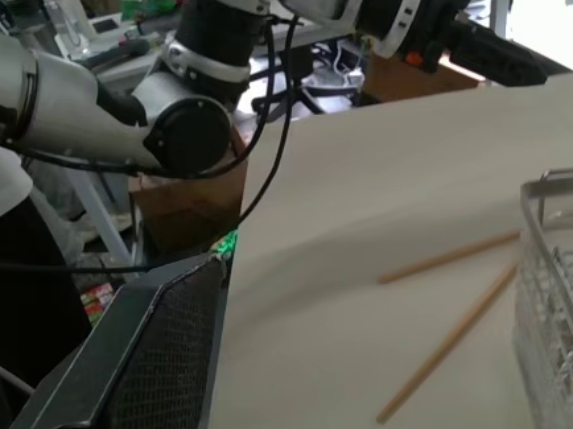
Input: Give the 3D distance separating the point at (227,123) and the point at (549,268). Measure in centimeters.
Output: ~24.7 centimeters
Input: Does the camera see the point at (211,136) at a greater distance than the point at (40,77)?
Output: yes
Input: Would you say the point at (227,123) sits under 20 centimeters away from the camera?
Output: no
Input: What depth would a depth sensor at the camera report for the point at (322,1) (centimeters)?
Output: ~37.1 centimeters
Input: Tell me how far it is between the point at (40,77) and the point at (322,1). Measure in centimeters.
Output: ~19.2 centimeters
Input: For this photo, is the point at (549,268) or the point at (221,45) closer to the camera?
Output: the point at (549,268)
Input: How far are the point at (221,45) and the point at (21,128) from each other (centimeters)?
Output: ~14.2 centimeters
